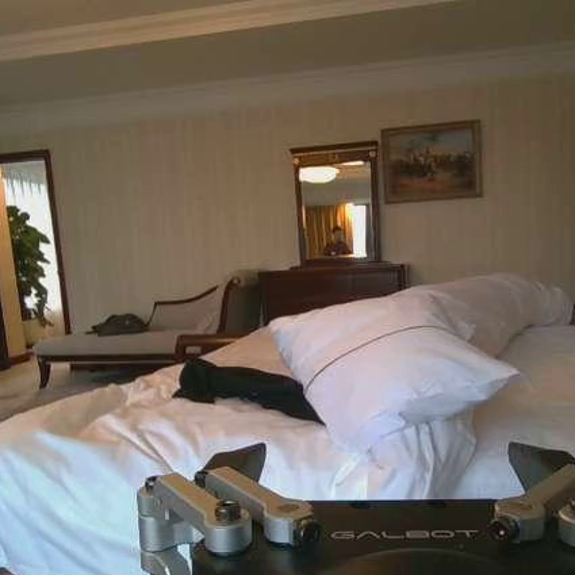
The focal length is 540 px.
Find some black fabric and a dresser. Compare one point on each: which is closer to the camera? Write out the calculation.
Black fabric: at (204, 382), depth ≈ 118.6 cm
Dresser: at (298, 290), depth ≈ 401.7 cm
Compare the depths: 118.6 < 401.7
Closer: black fabric
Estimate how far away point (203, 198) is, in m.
4.464
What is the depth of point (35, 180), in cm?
486.5
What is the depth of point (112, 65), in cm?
378.2
